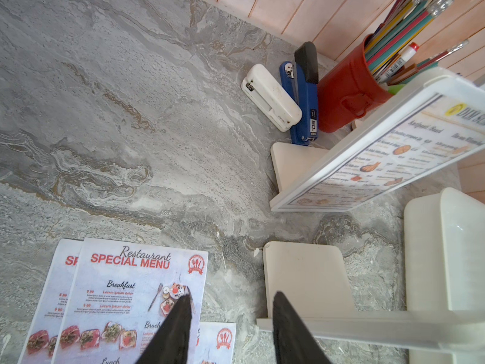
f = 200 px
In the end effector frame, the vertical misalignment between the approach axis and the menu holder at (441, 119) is fifty-nine millimetres up.
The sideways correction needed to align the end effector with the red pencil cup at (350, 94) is one hundred seventy-six millimetres to the right.
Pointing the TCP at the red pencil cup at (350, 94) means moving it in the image up.
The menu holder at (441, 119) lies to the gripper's right.
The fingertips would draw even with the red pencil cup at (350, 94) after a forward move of two hundred sixty-four millimetres.
